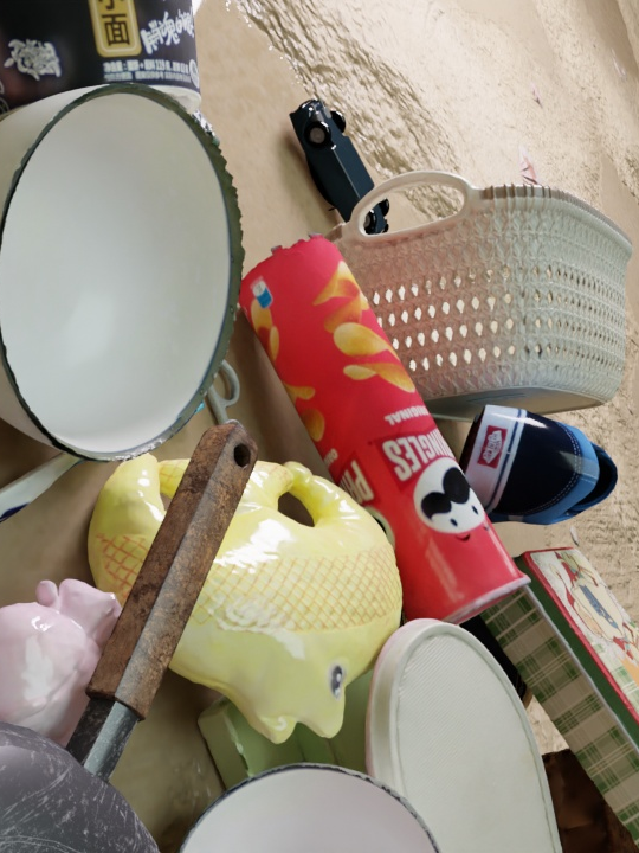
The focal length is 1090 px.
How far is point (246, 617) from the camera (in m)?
0.486
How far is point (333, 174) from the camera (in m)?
0.778
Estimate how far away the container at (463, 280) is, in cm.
78.3
